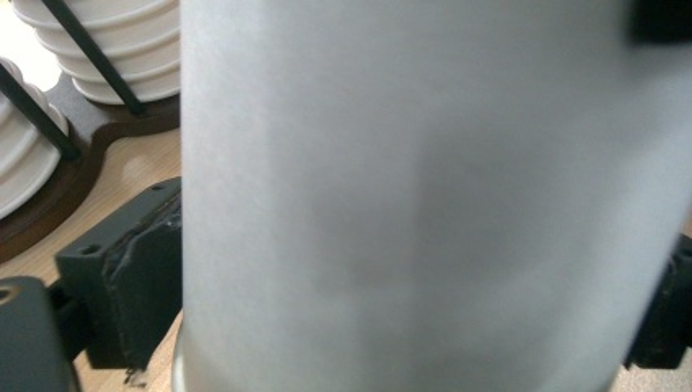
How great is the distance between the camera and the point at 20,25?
25.7 centimetres

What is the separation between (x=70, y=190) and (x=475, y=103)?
186 millimetres

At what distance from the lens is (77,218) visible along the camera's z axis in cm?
16.4

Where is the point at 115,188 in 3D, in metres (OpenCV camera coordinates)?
(-0.113, -0.004, 0.172)

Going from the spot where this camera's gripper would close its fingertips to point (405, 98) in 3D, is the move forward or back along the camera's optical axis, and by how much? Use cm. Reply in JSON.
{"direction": "back", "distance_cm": 6.6}

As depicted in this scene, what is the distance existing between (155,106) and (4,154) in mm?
65

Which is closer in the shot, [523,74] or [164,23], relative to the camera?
[523,74]

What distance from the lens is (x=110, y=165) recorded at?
0.592ft

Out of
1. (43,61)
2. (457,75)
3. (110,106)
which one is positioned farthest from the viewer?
(43,61)

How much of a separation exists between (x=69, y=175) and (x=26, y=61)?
13.5 centimetres

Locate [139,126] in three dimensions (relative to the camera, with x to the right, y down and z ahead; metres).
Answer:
(-0.109, -0.037, 0.185)

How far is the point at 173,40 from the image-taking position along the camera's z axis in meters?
0.17

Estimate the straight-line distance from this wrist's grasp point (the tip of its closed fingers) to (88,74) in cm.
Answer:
15.3

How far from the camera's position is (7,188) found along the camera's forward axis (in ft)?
0.48

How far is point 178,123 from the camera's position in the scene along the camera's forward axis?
0.19 metres

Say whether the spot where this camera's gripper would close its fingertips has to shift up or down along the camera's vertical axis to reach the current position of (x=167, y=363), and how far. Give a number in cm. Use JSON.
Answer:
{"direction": "down", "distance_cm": 6.1}

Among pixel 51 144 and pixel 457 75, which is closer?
pixel 457 75

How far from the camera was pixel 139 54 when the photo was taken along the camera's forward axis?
166mm

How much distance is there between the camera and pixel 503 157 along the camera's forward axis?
4.4cm

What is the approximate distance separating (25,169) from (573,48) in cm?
19.6

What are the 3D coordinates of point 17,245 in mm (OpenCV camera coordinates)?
(-141, 21, 151)

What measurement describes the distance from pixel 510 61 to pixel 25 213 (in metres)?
0.19

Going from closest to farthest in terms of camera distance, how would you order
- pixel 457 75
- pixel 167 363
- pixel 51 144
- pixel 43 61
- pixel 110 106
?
pixel 457 75 → pixel 167 363 → pixel 51 144 → pixel 110 106 → pixel 43 61

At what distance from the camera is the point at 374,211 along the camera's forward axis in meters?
0.05

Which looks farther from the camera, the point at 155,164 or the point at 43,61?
the point at 43,61

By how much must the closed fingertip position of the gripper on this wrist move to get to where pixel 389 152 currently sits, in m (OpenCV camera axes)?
(0.001, -0.001, -0.064)

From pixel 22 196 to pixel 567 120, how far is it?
19.8 centimetres
